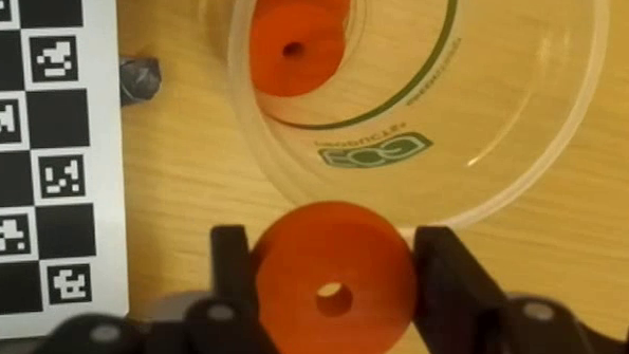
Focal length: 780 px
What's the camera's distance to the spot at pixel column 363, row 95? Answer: 29.9 centimetres
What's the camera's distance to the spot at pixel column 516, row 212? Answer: 33.9 centimetres
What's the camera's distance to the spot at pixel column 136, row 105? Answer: 27.0 centimetres
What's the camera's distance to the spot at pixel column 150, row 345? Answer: 12.2 centimetres
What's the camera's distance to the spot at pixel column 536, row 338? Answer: 12.5 centimetres
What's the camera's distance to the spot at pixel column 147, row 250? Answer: 28.8 centimetres
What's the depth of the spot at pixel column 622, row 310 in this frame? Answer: 37.5 centimetres
